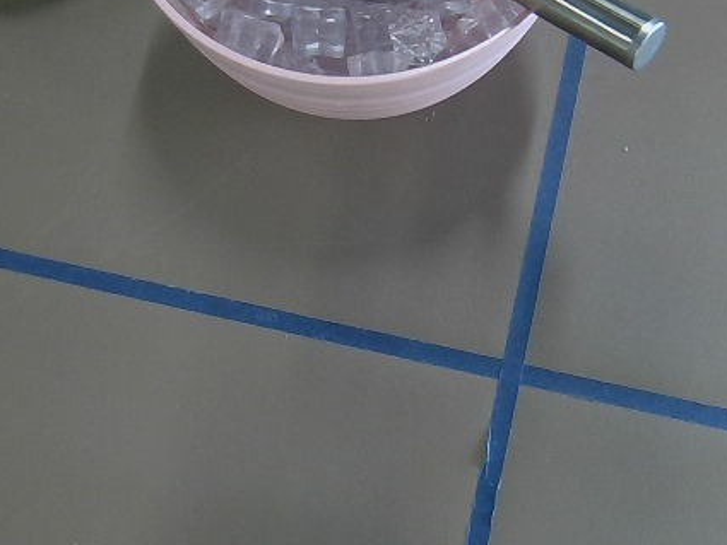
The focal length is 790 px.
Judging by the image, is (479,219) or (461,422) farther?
(479,219)

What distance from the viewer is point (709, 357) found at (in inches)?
14.53

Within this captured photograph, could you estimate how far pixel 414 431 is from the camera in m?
0.366

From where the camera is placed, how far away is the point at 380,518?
356 mm

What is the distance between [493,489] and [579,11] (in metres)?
0.207

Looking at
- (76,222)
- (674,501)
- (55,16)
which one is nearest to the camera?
(674,501)

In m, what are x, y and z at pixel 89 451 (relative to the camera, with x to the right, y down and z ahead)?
(-0.128, 0.084, 0.370)

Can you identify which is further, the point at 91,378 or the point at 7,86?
the point at 7,86

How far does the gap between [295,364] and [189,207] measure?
0.320 feet

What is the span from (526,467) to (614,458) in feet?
0.135

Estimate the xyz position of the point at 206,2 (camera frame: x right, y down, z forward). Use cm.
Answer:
(-7.2, -12.3, 37.0)

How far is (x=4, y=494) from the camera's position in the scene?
0.366m

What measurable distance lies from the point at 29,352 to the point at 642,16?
30.8cm

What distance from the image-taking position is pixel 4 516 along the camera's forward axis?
363mm

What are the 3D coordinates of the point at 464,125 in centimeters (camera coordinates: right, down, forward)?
(5.2, -7.5, 40.8)

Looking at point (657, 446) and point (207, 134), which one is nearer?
point (657, 446)

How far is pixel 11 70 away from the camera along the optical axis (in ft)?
1.405

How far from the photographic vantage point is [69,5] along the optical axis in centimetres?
43.8

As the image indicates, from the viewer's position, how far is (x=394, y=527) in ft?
1.163

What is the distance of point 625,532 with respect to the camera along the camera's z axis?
1.145ft

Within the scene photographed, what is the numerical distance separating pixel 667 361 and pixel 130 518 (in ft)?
0.856

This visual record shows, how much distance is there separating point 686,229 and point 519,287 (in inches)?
3.48

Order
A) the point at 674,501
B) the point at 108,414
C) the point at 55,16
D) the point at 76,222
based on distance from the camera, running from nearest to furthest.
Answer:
the point at 674,501 → the point at 108,414 → the point at 76,222 → the point at 55,16
